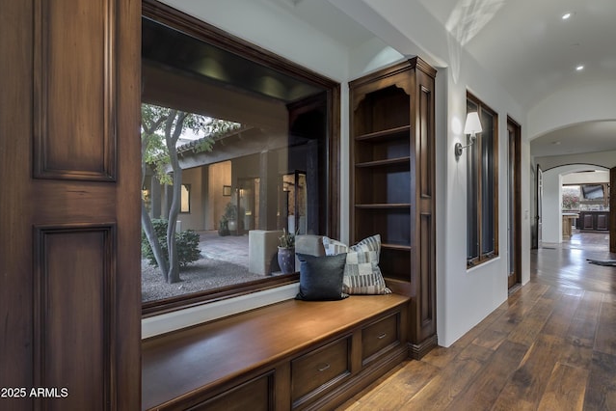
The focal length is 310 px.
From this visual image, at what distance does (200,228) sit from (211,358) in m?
0.90

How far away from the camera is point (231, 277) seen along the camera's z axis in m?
2.30

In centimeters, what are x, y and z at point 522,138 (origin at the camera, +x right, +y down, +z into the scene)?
(338, -105, 491)

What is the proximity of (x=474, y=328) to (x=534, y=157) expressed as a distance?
8.53 metres

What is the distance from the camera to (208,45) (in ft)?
6.92

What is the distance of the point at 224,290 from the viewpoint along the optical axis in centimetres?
220

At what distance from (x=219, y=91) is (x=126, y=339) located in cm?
177

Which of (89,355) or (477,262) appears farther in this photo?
(477,262)

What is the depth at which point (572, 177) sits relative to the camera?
50.1 feet

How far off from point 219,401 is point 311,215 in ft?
5.90

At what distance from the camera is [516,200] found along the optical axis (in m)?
4.83

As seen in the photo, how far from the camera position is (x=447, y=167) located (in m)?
2.70

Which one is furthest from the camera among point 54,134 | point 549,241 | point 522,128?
point 549,241

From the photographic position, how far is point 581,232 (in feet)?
47.0

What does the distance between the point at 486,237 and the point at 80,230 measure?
3938 mm

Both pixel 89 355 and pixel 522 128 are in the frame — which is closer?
pixel 89 355

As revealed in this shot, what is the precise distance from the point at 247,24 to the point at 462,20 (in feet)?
6.03

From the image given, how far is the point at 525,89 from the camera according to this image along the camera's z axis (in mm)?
4342

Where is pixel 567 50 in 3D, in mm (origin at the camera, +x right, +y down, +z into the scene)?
(3038, -1813, 3660)

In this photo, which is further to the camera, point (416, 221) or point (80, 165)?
point (416, 221)

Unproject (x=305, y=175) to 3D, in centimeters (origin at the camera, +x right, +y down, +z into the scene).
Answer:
(-3, -29, 295)

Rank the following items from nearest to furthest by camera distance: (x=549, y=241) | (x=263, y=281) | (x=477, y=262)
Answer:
(x=263, y=281)
(x=477, y=262)
(x=549, y=241)

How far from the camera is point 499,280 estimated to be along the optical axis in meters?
3.84
